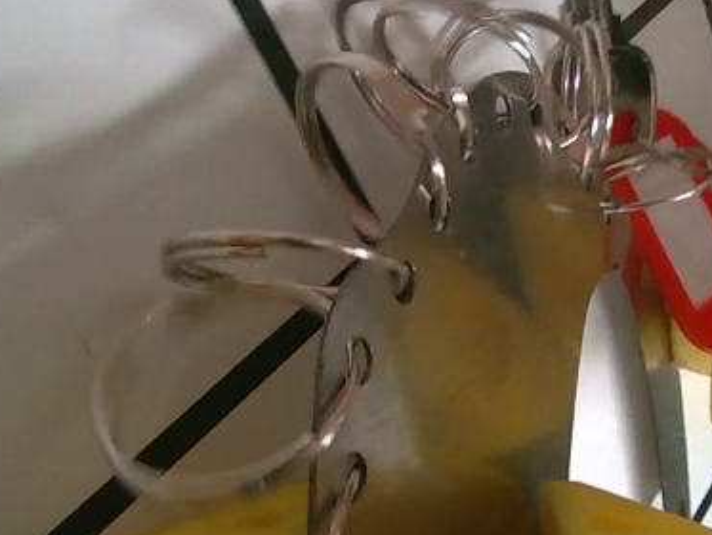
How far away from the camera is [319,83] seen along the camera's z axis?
9.5cm

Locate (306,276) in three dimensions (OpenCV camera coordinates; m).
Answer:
(-0.006, 0.001, 0.096)

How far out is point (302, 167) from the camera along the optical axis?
0.311 ft

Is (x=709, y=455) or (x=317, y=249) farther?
(x=709, y=455)

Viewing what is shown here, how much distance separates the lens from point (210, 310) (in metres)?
0.089

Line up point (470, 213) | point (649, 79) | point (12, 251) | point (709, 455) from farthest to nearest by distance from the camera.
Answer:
point (709, 455) > point (649, 79) > point (470, 213) > point (12, 251)

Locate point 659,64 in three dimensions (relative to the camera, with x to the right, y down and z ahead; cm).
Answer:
(5.9, -4.0, 14.1)

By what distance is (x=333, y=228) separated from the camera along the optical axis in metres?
0.098

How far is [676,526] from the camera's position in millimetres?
75

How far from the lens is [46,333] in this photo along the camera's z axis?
0.078 meters

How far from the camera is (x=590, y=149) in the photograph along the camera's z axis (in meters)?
0.105

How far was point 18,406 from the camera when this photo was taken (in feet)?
0.254

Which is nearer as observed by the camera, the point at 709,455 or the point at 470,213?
the point at 470,213

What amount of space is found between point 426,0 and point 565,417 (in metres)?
0.060

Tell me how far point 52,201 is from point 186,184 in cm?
1.4

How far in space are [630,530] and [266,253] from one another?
5.1 cm

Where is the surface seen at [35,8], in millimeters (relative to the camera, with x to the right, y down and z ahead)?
(-31, -25, 76)

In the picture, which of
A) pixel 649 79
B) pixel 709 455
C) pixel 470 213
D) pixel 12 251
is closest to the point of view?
pixel 12 251

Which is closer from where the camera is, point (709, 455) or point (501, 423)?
point (501, 423)

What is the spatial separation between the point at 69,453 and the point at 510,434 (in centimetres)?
4.9

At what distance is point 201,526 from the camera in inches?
3.16

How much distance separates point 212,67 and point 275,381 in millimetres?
38

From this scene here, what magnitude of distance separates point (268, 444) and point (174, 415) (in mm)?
13
